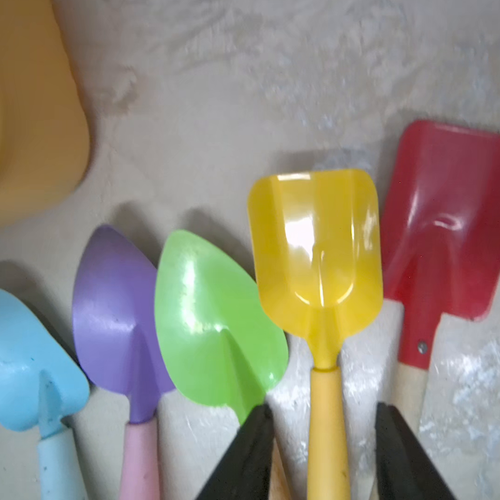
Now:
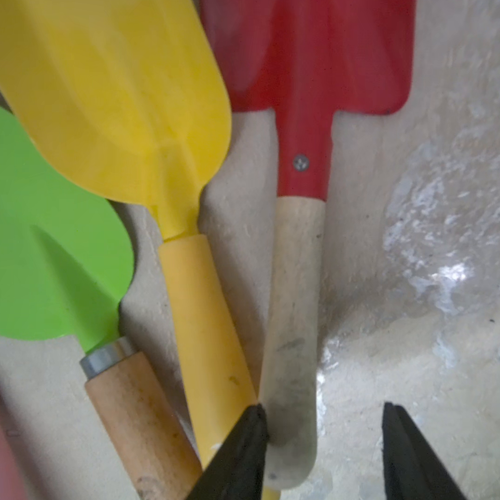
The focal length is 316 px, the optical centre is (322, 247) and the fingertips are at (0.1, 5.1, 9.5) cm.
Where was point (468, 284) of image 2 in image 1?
out of view
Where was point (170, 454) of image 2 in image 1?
out of view
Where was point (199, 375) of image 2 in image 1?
[325, 466]
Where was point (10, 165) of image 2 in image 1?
[228, 294]
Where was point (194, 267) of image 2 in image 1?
[333, 391]
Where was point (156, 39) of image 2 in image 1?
[342, 253]
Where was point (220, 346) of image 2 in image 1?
[340, 449]
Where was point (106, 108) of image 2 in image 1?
[303, 284]
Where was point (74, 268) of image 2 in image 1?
[244, 364]
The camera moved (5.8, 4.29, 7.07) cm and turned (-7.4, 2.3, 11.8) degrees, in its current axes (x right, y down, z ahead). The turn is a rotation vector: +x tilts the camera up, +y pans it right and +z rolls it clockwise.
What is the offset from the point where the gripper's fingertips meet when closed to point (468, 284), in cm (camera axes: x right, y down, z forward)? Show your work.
In image 1: out of view, so can't triangulate
Estimated depth ~ 12.7 cm
Right of the camera = (x - centre x) * depth / focal length = (468 - 322) * 12.7 / 316 = 5.9 cm
Down from the camera = (y - centre y) * depth / focal length = (284 - 247) * 12.7 / 316 = 1.5 cm
From the fingertips = (right, down, depth) - fingertips = (5.9, 1.5, 12.7) - (0.1, 5.1, 9.5) = (5.8, -3.6, 3.2) cm
If I closed now, would that point be between the fingertips? no
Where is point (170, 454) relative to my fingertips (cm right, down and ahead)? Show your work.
In image 1: out of view, so can't triangulate
Estimated depth ~ 11.9 cm
Right of the camera ~ -5.8 cm
Down from the camera ~ 7.3 cm
From the fingertips = (right, down, depth) - fingertips = (-5.8, 7.3, 11.9) - (0.1, 5.1, 9.5) = (-5.9, 2.2, 2.4) cm
If I closed now, would that point be between the fingertips? no
